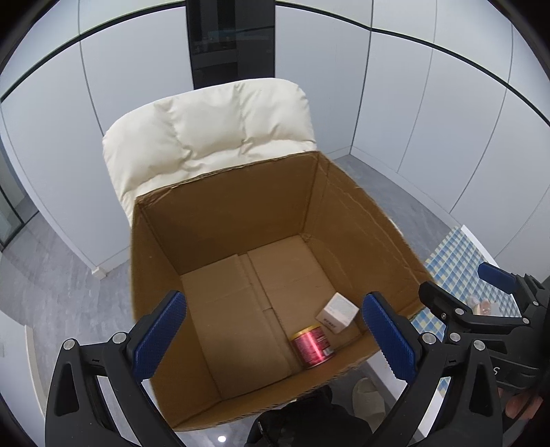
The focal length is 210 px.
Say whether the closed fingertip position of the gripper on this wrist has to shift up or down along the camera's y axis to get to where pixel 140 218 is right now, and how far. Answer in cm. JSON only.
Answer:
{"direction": "up", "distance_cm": 5.4}

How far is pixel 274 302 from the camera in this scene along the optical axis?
38.3 cm

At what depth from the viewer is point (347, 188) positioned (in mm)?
293

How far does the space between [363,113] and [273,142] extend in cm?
115.4

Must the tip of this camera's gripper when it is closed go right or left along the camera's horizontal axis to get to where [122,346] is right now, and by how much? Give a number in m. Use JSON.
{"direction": "left", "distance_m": 0.058}

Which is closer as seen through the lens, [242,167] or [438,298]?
[438,298]

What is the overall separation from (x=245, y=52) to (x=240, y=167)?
0.698 m

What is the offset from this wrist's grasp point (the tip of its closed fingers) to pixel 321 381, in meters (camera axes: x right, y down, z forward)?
(0.038, 0.083, 0.004)

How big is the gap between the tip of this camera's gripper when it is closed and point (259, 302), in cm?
27.3

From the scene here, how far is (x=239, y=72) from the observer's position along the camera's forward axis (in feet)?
2.169

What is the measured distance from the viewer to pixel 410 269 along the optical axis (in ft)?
0.710

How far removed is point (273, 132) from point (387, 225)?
1.184 feet

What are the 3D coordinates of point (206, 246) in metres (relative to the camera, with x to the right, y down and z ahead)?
(-0.125, 0.026, 0.382)

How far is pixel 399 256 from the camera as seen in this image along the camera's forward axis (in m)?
0.232

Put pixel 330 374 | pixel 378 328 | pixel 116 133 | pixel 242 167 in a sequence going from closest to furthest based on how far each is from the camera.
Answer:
pixel 378 328
pixel 330 374
pixel 242 167
pixel 116 133

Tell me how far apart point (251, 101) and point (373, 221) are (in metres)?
0.393

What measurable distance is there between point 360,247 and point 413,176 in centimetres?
123.2

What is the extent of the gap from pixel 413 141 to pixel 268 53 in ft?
3.266

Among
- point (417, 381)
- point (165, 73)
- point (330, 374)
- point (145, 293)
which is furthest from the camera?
point (165, 73)

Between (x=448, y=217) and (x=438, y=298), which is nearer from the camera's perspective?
(x=438, y=298)

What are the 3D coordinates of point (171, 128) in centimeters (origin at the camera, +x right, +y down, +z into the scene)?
(-22.7, -23.2, 39.0)

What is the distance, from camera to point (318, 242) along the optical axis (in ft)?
1.425

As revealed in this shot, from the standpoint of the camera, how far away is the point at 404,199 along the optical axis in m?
1.209

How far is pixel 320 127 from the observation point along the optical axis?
3.792ft

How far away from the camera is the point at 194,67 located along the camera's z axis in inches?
21.61

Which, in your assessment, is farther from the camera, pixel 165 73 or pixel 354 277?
pixel 165 73

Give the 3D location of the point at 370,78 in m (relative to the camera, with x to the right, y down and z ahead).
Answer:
(0.640, -1.023, 1.011)
